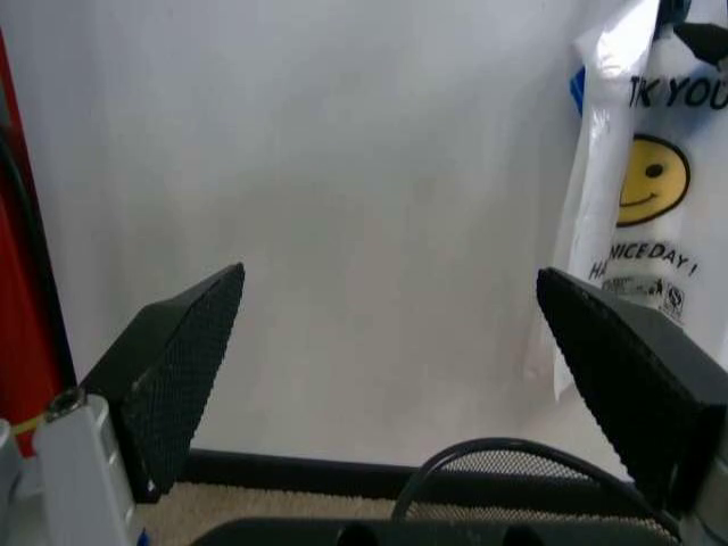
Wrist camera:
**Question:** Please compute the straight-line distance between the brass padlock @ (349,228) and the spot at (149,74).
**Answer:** I don't see the brass padlock anywhere in the frame.

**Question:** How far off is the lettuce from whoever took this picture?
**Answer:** No lettuce in view, so I can't say.

